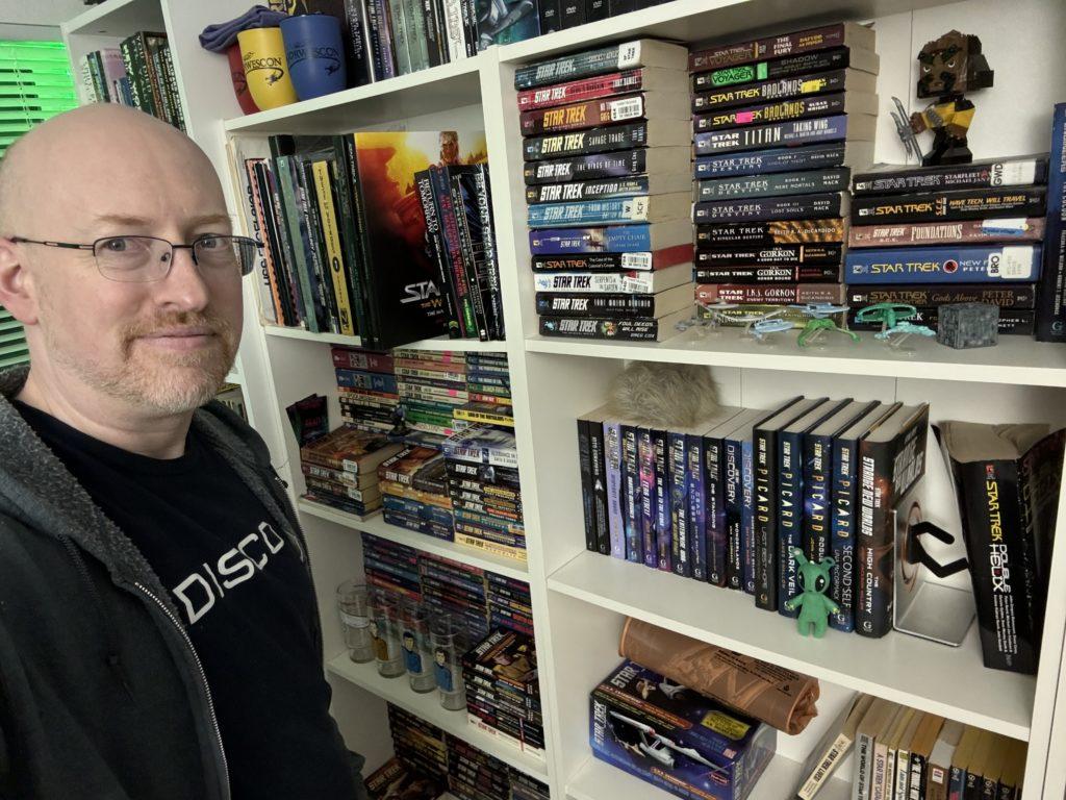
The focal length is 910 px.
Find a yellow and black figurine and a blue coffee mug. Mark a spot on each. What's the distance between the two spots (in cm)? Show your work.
Yellow and black figurine: at (948, 89), depth ≈ 80.0 cm
Blue coffee mug: at (314, 54), depth ≈ 105.7 cm
Gap in the image plane ≈ 62.9 cm
Depth gap = 105.7 - 80.0 = 25.7 cm
Distance = √(gap in the image plane² + depth gap²) = √(62.9² + 25.7²) = 67.9 cm
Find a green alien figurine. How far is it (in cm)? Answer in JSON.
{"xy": [812, 595], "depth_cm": 87.3}
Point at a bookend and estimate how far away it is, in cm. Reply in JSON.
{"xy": [924, 592], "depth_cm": 93.7}
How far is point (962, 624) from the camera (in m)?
0.87
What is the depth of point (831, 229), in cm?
83.7
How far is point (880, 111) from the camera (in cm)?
86.0
